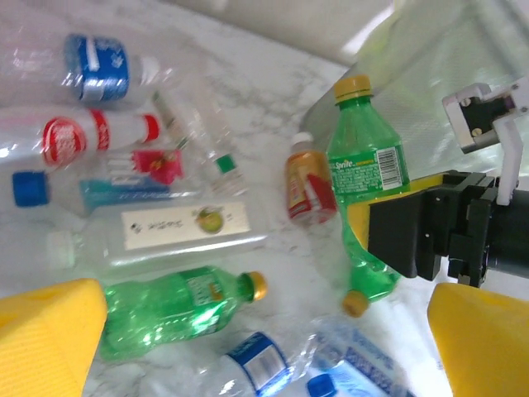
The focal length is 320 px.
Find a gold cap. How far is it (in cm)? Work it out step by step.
Position in the image: (351, 87)
Edges: (334, 92), (370, 84)
Apparent size = √((370 - 334)² + (92 - 84)²) = 37 px
Actual size ≈ 2.8 cm
Depth = focal length × actual size / apparent size = 320 × 2.8 / 37 = 24.2 cm
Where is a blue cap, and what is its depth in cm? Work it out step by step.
Position in the image: (30, 185)
Edges: (28, 171), (32, 206)
Apparent size = √((32 - 28)² + (206 - 171)²) = 35 px
Actual size ≈ 2.8 cm
Depth = focal length × actual size / apparent size = 320 × 2.8 / 35 = 25.6 cm
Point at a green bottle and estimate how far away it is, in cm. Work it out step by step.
Position in the image: (190, 303)
Edges: (174, 273), (187, 339)
Apparent size = √((187 - 174)² + (339 - 273)²) = 67 px
Actual size ≈ 5.7 cm
Depth = focal length × actual size / apparent size = 320 × 5.7 / 67 = 27.2 cm
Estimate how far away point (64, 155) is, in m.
0.285
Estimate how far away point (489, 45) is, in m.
0.277
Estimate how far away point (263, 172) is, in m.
0.459
